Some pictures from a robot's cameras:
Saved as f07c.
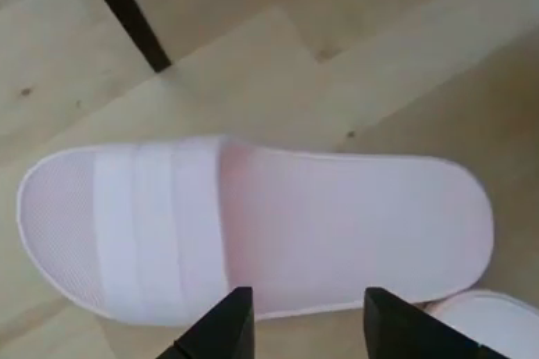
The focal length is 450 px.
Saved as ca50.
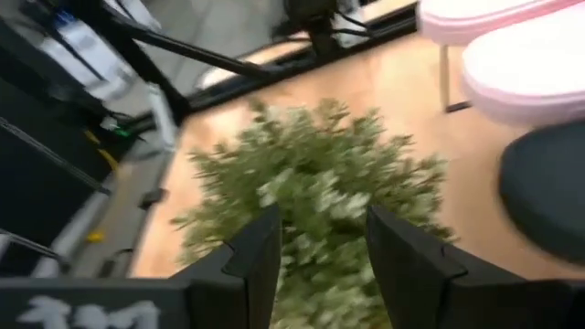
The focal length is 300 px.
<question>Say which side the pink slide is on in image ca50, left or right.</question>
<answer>Right</answer>
